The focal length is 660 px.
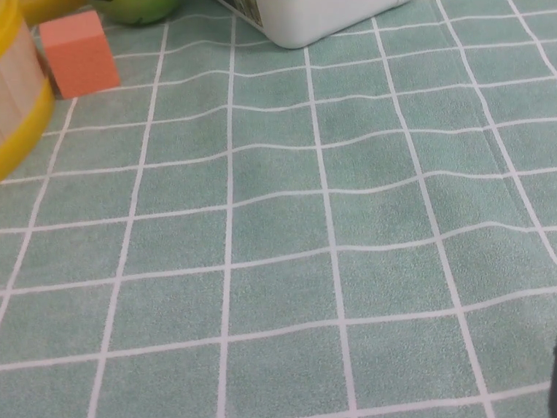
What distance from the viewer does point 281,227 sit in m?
0.31

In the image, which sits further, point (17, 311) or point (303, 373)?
point (17, 311)

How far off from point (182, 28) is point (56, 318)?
24.7cm

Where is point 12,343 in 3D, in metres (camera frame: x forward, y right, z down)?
(0.284, -0.109, 0.055)

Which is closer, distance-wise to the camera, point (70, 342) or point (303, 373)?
point (303, 373)

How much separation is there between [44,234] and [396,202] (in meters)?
0.17

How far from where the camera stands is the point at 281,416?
9.48 inches

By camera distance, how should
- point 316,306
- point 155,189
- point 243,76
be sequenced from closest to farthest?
point 316,306, point 155,189, point 243,76

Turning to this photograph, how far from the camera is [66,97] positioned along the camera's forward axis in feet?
1.36

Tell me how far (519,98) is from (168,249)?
0.679 ft

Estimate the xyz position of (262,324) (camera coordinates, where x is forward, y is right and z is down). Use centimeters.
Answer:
(27.2, -0.6, 4.7)

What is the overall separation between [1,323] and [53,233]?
5.4 centimetres

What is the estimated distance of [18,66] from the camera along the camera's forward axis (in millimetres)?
371

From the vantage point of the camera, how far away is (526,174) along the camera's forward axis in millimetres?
315

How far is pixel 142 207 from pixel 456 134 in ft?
0.54

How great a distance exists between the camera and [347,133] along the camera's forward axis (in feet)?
1.17

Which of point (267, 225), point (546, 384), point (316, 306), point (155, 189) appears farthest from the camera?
point (155, 189)

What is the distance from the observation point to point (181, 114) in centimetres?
39.0

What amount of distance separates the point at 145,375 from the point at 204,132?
0.15 metres

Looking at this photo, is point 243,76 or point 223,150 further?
point 243,76

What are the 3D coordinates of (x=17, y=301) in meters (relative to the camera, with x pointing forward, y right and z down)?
(0.301, -0.113, 0.040)

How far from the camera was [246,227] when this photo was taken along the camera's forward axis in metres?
0.32

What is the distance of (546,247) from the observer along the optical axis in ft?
0.92
